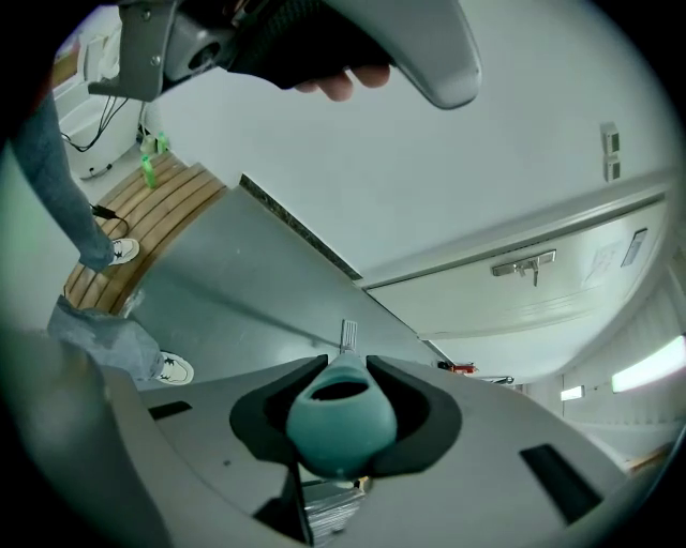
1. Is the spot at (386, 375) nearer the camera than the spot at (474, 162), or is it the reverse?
spot at (386, 375)
